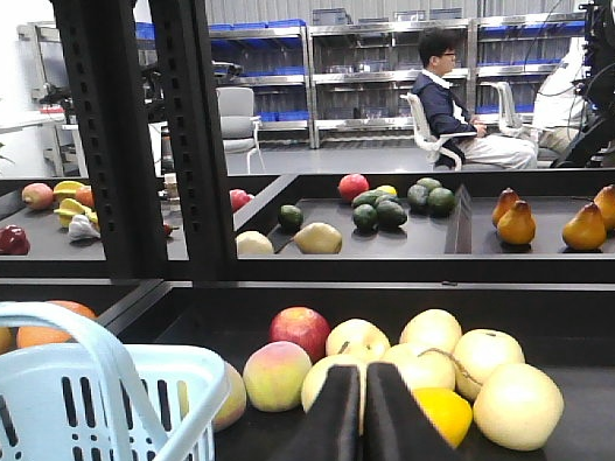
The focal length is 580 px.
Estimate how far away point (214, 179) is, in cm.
83.7
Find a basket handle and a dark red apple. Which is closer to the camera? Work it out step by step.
Basket handle: pixel (110, 356), depth ≈ 29.1 cm
Dark red apple: pixel (354, 183), depth ≈ 149.3 cm
Depths: 29.1 < 149.3
Closer: basket handle
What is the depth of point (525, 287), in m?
0.771
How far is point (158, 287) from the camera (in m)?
0.832
